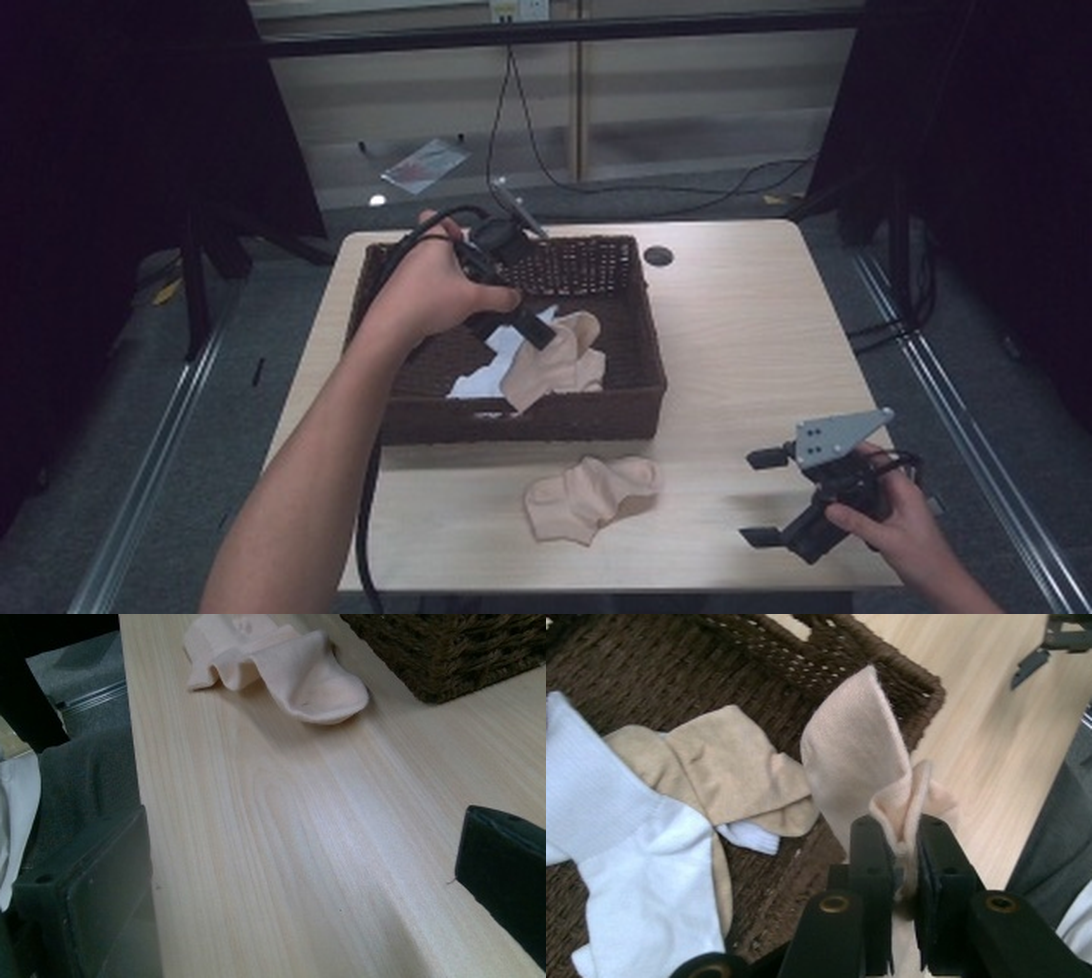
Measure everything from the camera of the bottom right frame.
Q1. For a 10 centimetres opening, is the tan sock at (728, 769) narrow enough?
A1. Yes.

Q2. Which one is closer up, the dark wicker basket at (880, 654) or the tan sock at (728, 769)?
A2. The dark wicker basket.

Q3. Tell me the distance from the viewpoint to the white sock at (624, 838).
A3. Approx. 25.2 centimetres.

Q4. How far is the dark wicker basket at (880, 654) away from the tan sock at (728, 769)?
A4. Approx. 13.7 centimetres.

